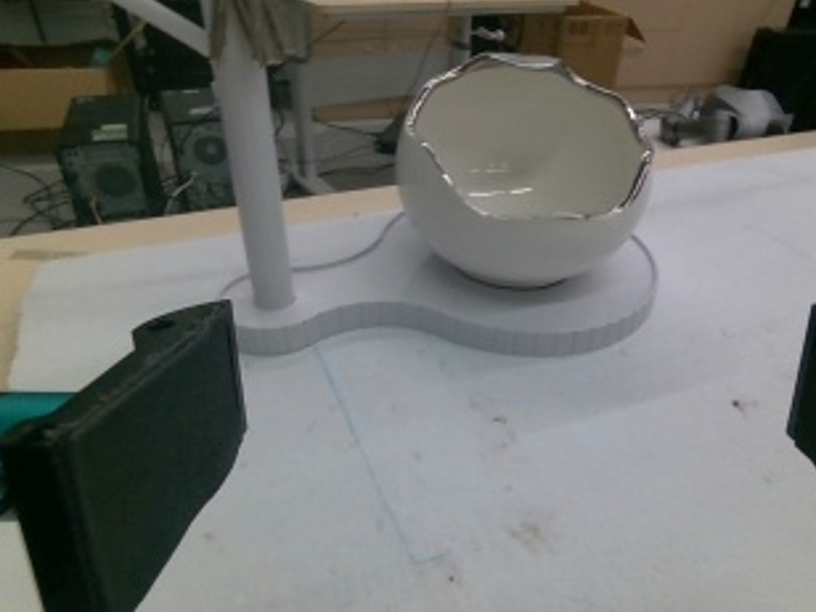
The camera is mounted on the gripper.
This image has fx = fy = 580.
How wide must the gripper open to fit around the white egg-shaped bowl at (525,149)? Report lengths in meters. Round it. about 0.13 meters
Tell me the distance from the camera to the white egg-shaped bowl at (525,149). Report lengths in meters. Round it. about 0.36 meters
